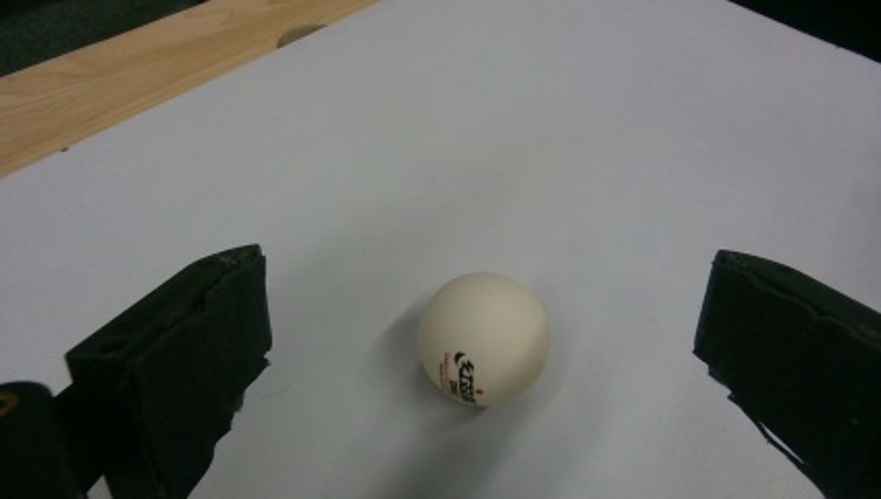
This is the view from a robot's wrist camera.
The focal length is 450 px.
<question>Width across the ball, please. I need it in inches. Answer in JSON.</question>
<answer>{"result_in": 1.5}</answer>
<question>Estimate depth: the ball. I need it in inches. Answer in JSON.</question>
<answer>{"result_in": 4.8}</answer>
